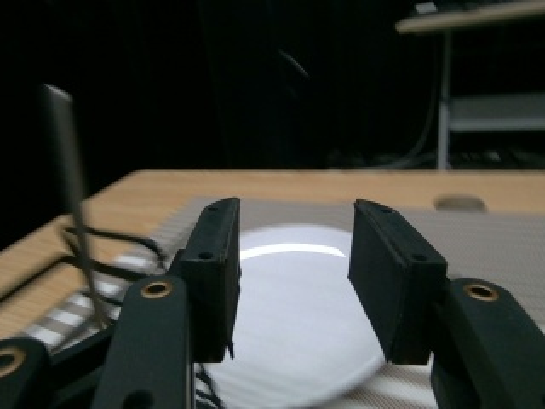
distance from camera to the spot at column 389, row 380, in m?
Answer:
about 0.23 meters
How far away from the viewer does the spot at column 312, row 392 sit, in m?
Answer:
about 0.22 meters
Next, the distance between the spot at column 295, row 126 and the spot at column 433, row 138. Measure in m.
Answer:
about 0.75 meters
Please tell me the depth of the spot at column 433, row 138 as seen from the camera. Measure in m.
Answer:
about 1.88 meters
